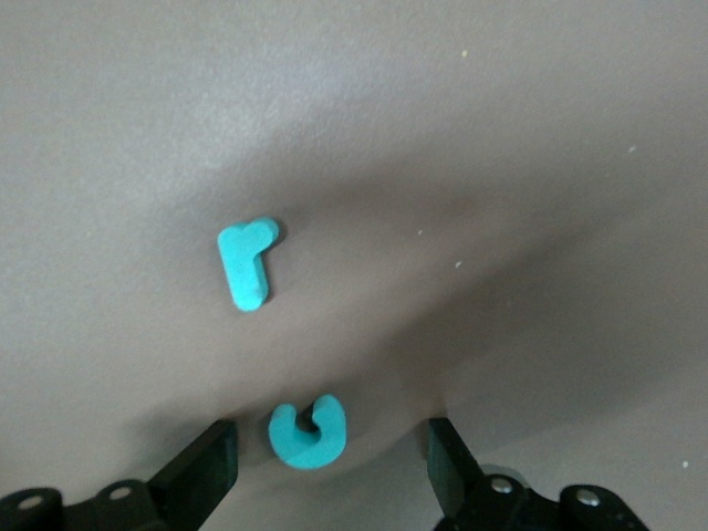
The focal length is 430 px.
Give me the range from the camera to the point at (160, 499).
(1) 5.4cm
(2) 10.5cm
(3) 20.4cm
(4) 39.6cm
Answer: (2) 10.5cm
Find the distance between the point at (341, 40) and the point at (512, 291).
(1) 5.2cm
(2) 9.1cm
(3) 27.6cm
(4) 15.8cm
Answer: (2) 9.1cm
The point at (499, 139) closer than the point at (551, 449)?
(1) Yes
(2) No
Answer: (1) Yes
Estimate the distance that separates the point at (499, 139) and the point at (551, 449).
(1) 21.5cm
(2) 10.8cm
(3) 15.3cm
(4) 30.4cm
Answer: (2) 10.8cm
Now find how far the point at (160, 499) is from the point at (326, 20).
(1) 7.4cm
(2) 13.3cm
(3) 42.5cm
(4) 23.7cm
Answer: (2) 13.3cm
Camera distance of the point at (341, 40)?
(1) 100.7cm
(2) 24.2cm
(3) 11.9cm
(4) 49.4cm
Answer: (3) 11.9cm
